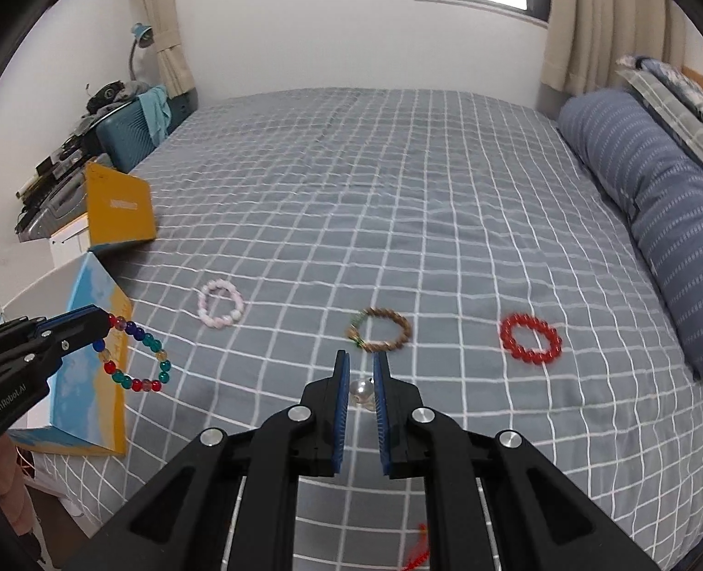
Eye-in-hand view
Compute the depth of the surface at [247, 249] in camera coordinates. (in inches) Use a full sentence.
The surface at [247, 249] lies at roughly 15.7 in from the camera.
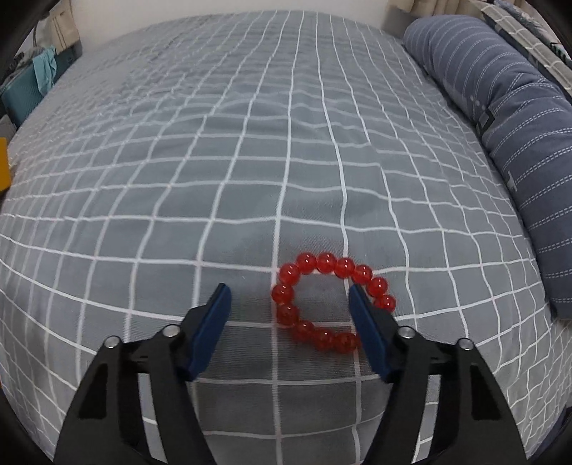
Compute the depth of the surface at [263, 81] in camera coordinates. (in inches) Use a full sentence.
The surface at [263, 81] lies at roughly 11.2 in from the camera.
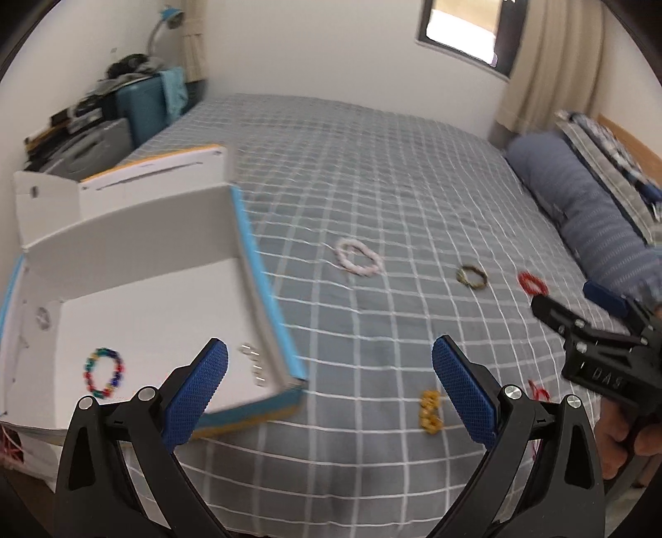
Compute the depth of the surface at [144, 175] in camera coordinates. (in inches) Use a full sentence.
The surface at [144, 175] lies at roughly 14.8 in from the camera.
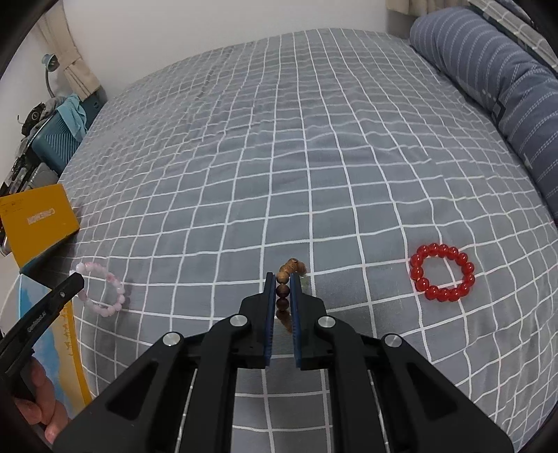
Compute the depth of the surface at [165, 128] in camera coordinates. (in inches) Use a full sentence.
The surface at [165, 128] lies at roughly 17.1 in from the camera.
